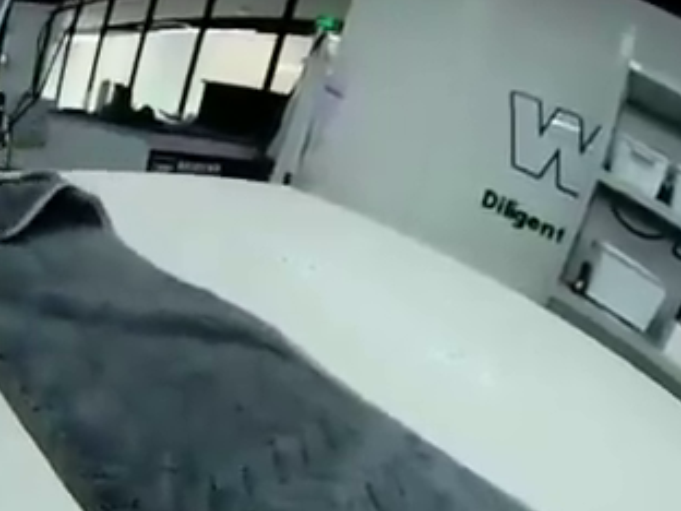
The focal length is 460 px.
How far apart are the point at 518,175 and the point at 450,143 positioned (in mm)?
435

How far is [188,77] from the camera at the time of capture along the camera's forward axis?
4.372 meters

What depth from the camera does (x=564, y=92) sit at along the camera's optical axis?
2357 millimetres

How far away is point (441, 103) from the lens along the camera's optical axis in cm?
266.8

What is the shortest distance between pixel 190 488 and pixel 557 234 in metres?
2.600

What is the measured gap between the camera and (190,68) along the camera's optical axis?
435.4 centimetres

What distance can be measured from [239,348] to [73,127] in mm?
2891

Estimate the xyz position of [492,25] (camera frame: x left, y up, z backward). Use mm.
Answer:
(-981, 1444, -2490)

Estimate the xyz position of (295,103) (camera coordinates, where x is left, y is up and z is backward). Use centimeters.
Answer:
(22.5, 91.8, -267.4)

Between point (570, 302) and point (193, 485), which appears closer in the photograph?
point (193, 485)

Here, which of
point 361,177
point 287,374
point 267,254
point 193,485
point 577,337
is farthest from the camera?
point 361,177

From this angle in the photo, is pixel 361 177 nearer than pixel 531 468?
No

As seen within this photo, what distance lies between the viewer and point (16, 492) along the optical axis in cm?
12.5

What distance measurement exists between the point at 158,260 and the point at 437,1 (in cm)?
285.4

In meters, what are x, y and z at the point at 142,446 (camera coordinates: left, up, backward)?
(0.084, -0.081, -0.173)

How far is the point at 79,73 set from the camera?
5272 mm

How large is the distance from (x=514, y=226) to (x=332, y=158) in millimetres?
1168

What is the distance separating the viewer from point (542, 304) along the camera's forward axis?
244.1 cm

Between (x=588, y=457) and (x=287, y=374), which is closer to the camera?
(x=287, y=374)

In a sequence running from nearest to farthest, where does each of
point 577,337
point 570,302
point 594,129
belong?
point 577,337 → point 570,302 → point 594,129

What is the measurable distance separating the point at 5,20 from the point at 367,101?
251.8 cm

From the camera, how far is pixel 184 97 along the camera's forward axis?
441.4cm

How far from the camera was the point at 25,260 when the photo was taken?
30.4cm
